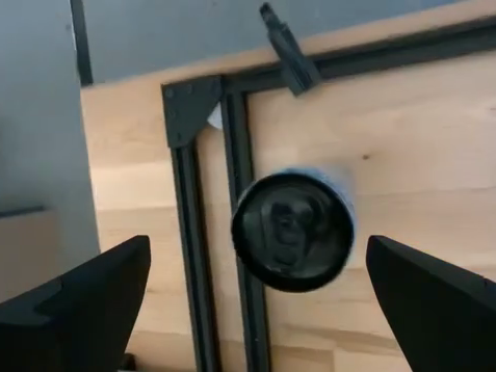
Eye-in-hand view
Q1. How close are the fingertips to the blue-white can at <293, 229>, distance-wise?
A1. 4.8 cm.

